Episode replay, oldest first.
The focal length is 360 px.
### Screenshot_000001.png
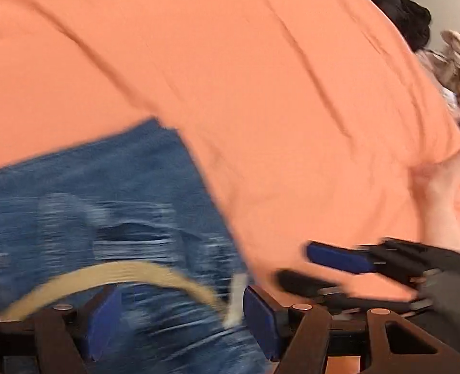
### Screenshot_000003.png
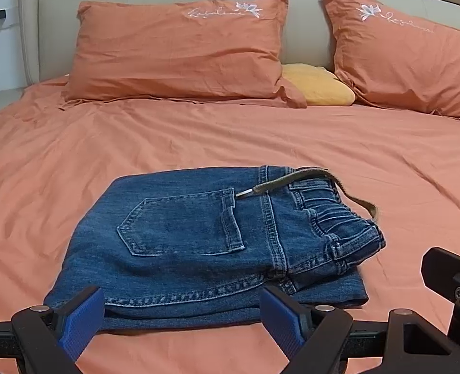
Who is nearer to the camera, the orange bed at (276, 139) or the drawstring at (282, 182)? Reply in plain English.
The drawstring is closer.
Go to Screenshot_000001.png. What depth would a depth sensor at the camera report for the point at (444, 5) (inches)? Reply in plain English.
Roughly 61 inches from the viewpoint.
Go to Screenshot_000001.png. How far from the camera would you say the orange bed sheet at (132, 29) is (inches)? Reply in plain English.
Somewhere near 16 inches.
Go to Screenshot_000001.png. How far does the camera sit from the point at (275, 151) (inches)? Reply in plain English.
Estimated at 16 inches.
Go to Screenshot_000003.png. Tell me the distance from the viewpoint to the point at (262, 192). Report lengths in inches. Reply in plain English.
The camera is 19 inches from the point at (262, 192).
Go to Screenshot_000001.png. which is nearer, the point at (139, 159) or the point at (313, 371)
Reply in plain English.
Closer: the point at (313, 371)
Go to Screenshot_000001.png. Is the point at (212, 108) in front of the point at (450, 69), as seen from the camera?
yes
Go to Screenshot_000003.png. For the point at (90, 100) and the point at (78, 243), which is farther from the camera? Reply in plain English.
The point at (90, 100) sits farther back.
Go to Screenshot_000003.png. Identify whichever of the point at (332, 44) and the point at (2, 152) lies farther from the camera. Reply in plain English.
The point at (332, 44), it's more distant.
